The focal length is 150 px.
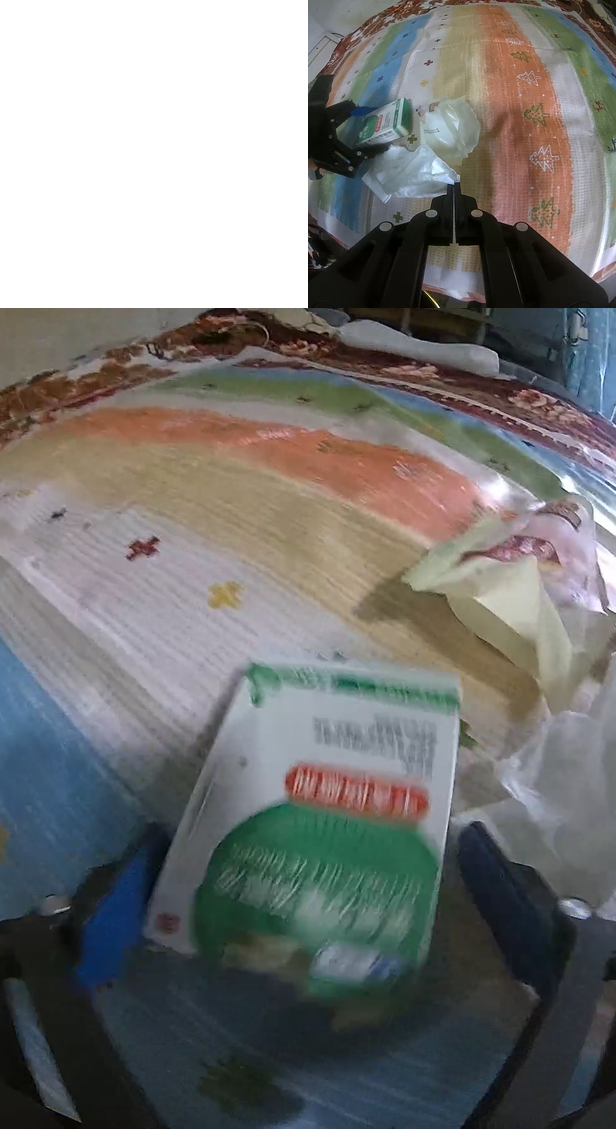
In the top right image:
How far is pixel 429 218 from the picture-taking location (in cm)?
7.5

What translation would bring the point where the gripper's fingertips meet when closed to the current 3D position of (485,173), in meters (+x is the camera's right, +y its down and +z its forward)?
(0.035, -0.009, 0.042)

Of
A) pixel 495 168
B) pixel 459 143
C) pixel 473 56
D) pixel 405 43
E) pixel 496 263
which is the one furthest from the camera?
pixel 405 43

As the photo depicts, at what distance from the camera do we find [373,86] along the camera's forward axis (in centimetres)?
29.0

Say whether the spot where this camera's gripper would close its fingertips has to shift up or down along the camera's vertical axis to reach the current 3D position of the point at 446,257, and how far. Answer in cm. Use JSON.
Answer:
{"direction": "down", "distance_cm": 9.4}

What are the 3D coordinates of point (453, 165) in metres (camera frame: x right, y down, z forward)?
(-0.011, 0.014, 0.183)

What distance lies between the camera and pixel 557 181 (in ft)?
0.51

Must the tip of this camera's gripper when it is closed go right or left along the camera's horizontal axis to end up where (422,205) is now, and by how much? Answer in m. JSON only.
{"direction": "left", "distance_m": 0.042}

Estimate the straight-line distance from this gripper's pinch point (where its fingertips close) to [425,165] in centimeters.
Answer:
3.4

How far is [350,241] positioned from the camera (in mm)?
177

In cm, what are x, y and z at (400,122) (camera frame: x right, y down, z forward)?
(-9.1, -4.7, 20.1)

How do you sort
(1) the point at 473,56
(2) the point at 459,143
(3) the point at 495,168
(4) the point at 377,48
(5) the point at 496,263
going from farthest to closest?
(4) the point at 377,48 > (1) the point at 473,56 > (3) the point at 495,168 > (2) the point at 459,143 > (5) the point at 496,263

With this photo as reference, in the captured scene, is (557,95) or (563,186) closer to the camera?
(563,186)

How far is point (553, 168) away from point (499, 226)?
13.4 centimetres

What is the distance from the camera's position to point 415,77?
0.840 feet

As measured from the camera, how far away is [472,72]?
22.5cm

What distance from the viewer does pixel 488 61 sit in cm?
22.9

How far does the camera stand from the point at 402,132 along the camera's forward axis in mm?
209

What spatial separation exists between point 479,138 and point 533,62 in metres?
0.20

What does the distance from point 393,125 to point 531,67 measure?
261 mm

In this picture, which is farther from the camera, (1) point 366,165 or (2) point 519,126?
(1) point 366,165

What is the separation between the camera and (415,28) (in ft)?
1.19

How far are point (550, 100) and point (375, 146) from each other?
293 millimetres

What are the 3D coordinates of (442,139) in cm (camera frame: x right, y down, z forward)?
(-2.0, -1.5, 14.6)

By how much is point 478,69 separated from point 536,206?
0.23m

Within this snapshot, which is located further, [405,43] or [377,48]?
[377,48]

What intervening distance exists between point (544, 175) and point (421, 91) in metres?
0.24
